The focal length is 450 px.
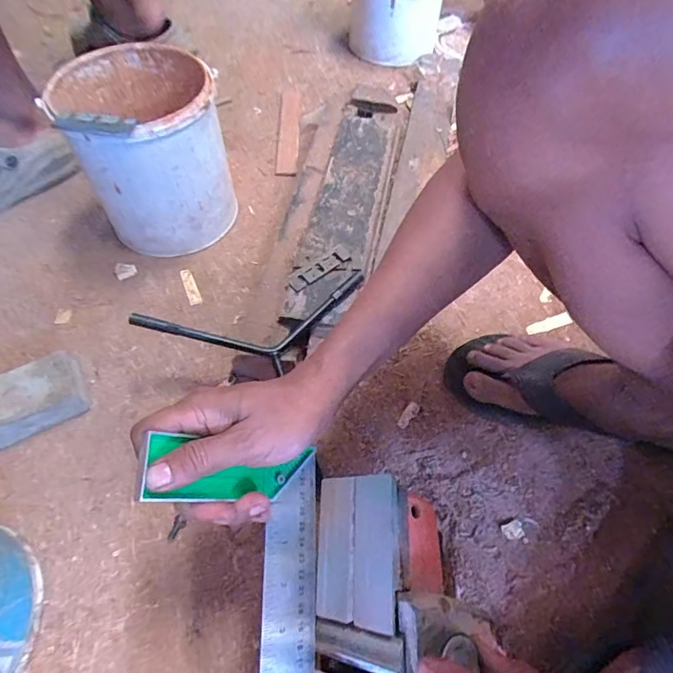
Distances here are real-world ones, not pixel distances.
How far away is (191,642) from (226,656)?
0.032 metres

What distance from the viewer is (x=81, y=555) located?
1.347ft

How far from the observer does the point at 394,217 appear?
649mm

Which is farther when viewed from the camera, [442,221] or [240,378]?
[240,378]

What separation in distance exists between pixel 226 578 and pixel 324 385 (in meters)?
0.230

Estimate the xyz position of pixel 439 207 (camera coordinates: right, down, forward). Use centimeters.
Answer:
(7.7, -9.7, 33.8)

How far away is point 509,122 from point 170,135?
41.5 cm

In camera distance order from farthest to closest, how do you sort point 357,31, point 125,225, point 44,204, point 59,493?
point 357,31 → point 44,204 → point 125,225 → point 59,493

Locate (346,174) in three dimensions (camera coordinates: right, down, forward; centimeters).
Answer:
(1.4, -23.2, 64.3)

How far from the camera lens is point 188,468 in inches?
10.11

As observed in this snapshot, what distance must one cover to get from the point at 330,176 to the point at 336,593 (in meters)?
0.524

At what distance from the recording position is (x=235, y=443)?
10.34 inches

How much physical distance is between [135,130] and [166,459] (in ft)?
1.171

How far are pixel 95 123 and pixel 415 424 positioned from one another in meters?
0.448

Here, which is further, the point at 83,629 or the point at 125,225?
the point at 125,225

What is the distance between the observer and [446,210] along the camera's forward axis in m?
0.331

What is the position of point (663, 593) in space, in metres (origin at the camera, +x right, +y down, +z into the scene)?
(0.291, 0.229, 0.399)

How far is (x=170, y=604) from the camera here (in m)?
0.391

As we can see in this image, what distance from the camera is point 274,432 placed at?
0.273m

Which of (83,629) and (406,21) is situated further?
(406,21)

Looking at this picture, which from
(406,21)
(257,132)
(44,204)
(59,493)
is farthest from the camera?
(406,21)

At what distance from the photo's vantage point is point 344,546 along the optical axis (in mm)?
309

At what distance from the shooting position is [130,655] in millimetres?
371
